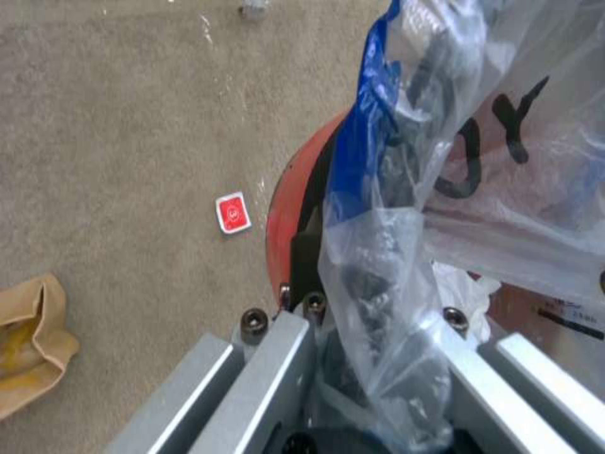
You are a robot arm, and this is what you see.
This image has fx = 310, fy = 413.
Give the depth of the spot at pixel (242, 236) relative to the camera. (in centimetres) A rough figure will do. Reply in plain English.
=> The distance from the camera to the spot at pixel (242, 236) is 50 centimetres.
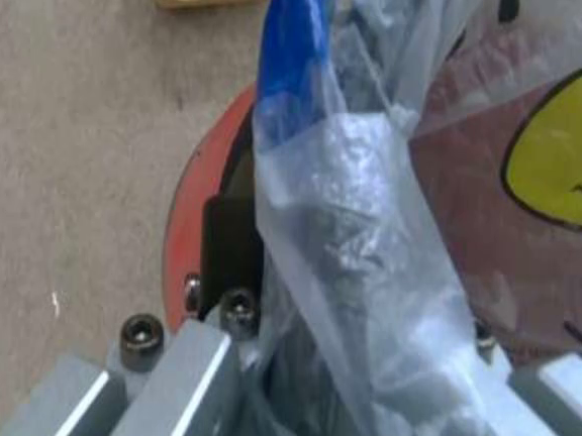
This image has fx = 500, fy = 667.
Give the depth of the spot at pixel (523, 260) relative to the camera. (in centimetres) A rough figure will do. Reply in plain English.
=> The distance from the camera to the spot at pixel (523, 260) is 18 centimetres.
